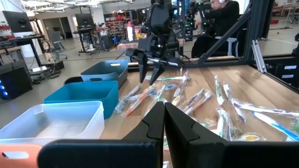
Please report the distance between the lens and the point at (123, 74).
(A) 0.24 meters
(B) 0.64 meters
(C) 0.39 meters
(D) 1.04 meters
B
Is it the case that the point at (20, 68) lies farther from the camera than the point at (89, 41)?
(A) Yes
(B) No
B
The point at (43, 55) is how far from the camera?
(A) 6.65 meters
(B) 3.28 meters
(C) 4.67 meters
C
Is the point at (196, 131) at less than 0.03 meters from the camera?
(A) Yes
(B) No
B
If you stretched a string from the point at (43, 55) straight to the point at (89, 41), how long would it be?
(A) 1.44 meters
(B) 2.67 meters
A
Camera distance of the point at (37, 71)?
(A) 3.60 meters
(B) 5.82 meters
A
How far from the camera would you say the point at (163, 99) is?
(A) 0.24 meters
(B) 0.49 meters
B
